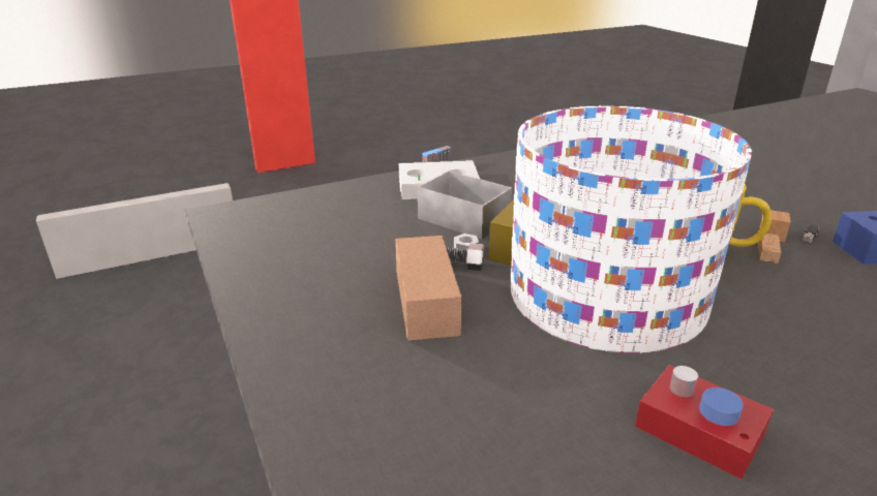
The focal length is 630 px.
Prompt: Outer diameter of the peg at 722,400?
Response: 1.3 inches

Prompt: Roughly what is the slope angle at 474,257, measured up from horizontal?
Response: 62°

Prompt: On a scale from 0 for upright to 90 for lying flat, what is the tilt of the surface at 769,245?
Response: 89°

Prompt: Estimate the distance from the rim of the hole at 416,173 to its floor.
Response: 0.4 inches

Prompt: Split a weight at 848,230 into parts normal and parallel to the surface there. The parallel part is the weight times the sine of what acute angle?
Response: 90°

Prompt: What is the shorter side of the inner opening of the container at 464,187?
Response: 3.1 inches

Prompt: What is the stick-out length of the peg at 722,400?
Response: 0.6 inches

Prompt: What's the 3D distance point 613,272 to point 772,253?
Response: 13.7 inches

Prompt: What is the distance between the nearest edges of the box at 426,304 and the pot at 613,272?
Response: 3.0 inches

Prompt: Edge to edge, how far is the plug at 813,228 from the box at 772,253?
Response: 1.7 inches

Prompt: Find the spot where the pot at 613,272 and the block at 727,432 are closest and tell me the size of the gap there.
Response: 2.3 inches

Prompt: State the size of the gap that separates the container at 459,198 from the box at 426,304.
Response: 4.2 inches

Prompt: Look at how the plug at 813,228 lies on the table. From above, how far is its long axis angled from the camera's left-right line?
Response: 52°

